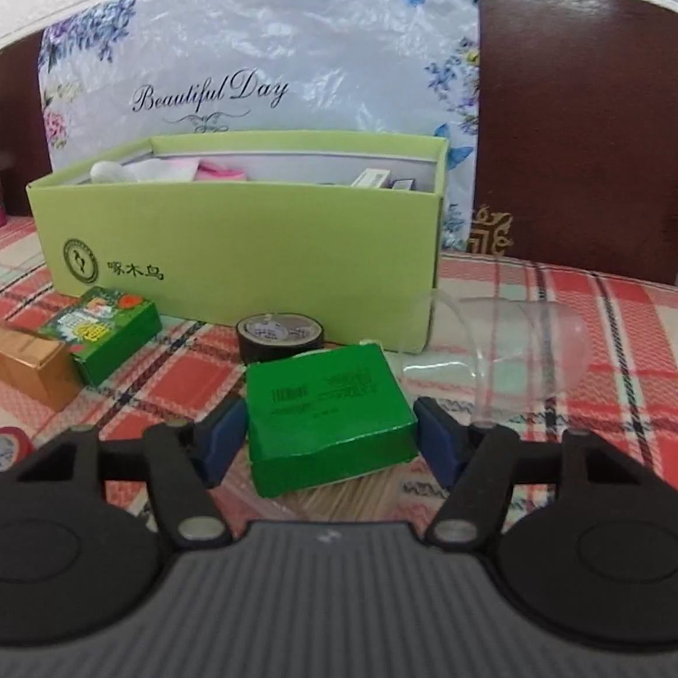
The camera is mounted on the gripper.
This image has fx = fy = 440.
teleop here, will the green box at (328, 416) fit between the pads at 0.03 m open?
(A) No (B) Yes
A

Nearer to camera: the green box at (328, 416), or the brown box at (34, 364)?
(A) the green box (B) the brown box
A

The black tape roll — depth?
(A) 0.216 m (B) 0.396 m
A

